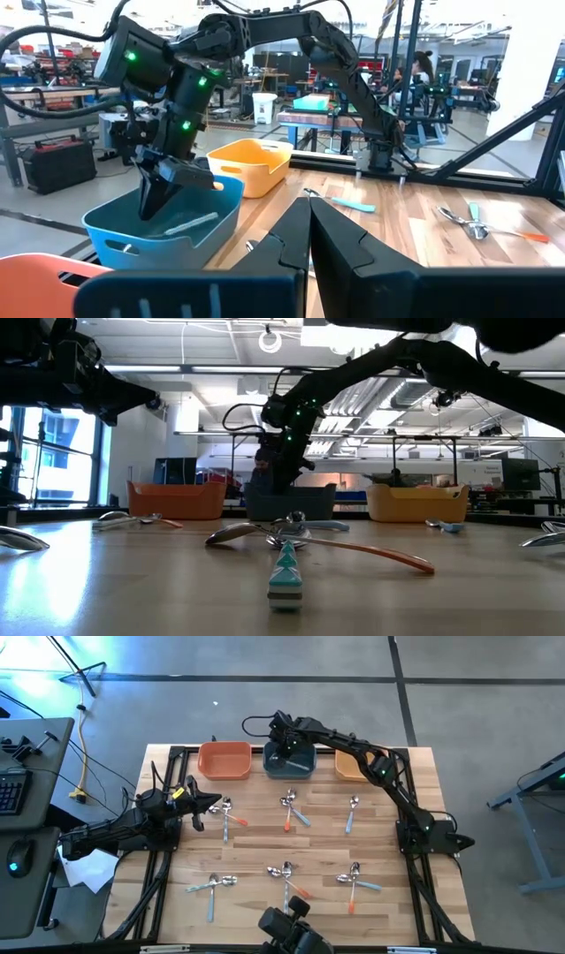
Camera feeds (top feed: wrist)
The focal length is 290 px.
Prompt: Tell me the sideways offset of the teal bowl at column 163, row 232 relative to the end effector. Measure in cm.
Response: 20.2 centimeters left.

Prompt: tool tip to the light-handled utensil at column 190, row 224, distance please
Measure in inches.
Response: About 15.8 inches from the light-handled utensil at column 190, row 224.

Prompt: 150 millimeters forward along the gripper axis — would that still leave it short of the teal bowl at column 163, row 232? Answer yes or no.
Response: Yes.

